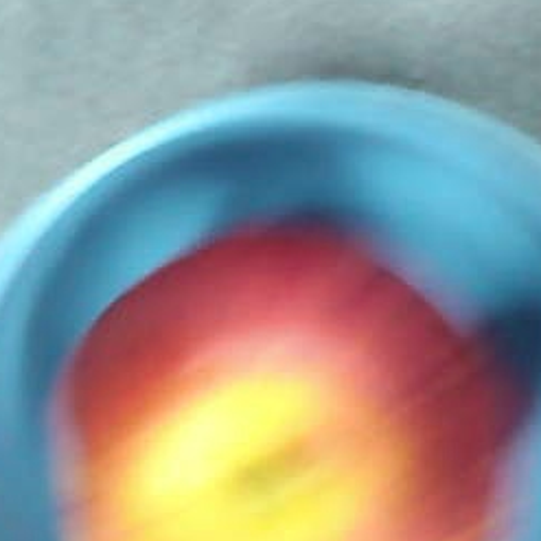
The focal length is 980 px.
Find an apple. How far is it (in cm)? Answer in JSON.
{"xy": [281, 432], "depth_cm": 14.6}
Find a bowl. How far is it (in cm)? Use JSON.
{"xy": [480, 215], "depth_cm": 18.0}
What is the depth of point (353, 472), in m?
0.146
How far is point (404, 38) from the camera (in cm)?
21.8
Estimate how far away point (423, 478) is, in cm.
14.7
